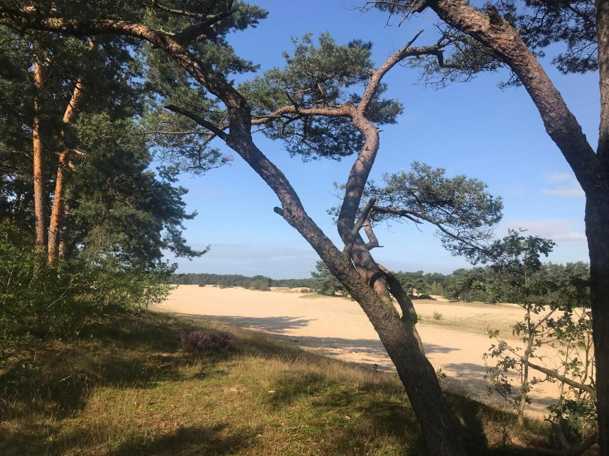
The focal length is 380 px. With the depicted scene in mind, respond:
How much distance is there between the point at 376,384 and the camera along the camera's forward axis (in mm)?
6266

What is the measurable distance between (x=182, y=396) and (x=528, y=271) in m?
4.77

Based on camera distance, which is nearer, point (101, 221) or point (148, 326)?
point (148, 326)

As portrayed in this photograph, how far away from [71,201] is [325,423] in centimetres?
1335

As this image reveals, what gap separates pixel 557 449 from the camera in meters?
3.64

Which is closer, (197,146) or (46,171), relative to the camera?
(197,146)

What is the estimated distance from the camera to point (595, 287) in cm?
239

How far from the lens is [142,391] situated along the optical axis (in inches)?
209

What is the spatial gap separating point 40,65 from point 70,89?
77 centimetres

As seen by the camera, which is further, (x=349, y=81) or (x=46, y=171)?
(x=46, y=171)

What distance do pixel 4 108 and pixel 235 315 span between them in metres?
27.7

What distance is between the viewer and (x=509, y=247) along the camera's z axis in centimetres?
468

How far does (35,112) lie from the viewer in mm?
6723

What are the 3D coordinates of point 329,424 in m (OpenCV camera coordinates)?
(0.29, 2.27, 4.36)

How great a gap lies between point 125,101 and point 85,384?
6110mm

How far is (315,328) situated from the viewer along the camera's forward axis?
25531mm

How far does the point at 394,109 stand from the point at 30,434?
25.1 ft

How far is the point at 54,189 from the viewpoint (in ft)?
43.5

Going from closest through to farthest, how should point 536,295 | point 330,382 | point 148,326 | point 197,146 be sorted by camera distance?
1. point 536,295
2. point 330,382
3. point 197,146
4. point 148,326

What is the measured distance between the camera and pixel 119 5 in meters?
6.34

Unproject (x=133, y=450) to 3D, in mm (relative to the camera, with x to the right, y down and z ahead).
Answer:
(-1642, 2139, 3637)

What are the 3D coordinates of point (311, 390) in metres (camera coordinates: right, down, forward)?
(0.10, 2.47, 5.76)

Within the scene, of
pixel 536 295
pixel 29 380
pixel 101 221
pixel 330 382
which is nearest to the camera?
pixel 536 295
